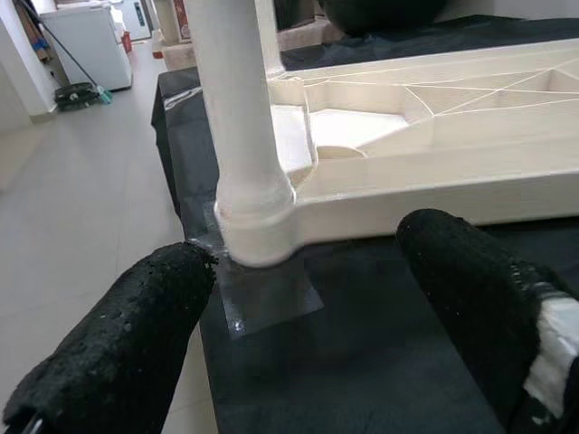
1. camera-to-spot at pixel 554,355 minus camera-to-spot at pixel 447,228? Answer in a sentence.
I'd say -3.0 centimetres.
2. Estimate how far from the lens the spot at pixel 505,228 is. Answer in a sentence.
I'd estimate 24.1 centimetres.
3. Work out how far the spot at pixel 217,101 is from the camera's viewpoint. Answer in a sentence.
The spot at pixel 217,101 sits about 19.3 centimetres away.
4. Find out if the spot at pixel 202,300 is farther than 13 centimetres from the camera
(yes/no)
no
